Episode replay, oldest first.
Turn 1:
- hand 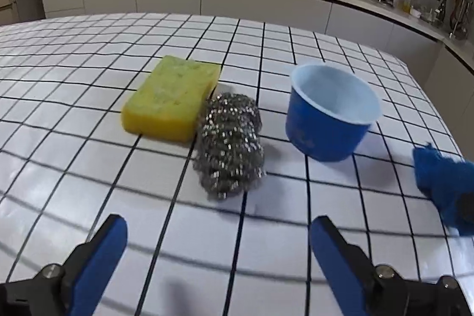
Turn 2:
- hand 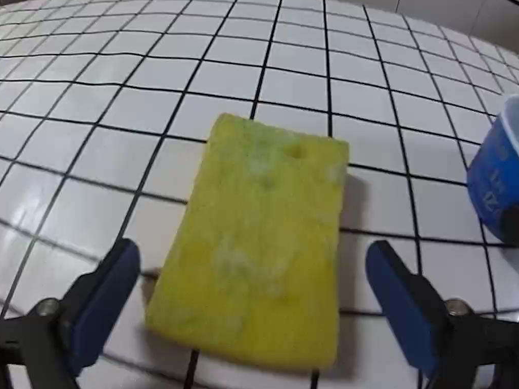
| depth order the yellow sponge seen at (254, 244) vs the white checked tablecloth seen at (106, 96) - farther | The white checked tablecloth. |
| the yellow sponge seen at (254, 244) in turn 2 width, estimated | 6.1 cm. |
